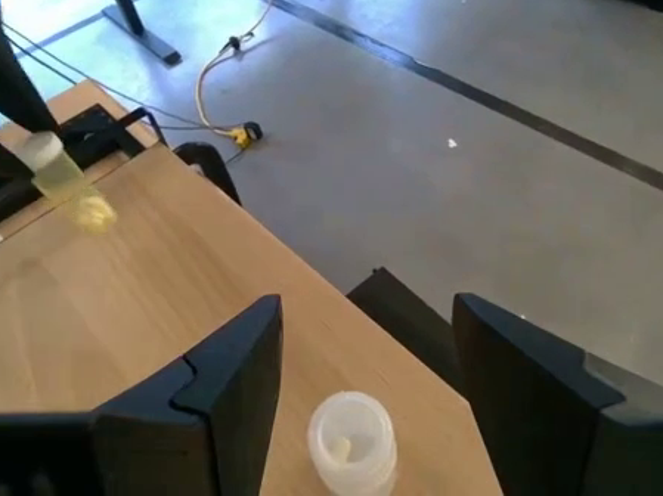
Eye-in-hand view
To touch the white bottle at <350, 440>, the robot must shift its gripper 0.1 inches left, 3.1 inches down and 1.6 inches forward.
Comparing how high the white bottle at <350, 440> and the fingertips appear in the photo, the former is lower.
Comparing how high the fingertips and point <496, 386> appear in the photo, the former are higher.
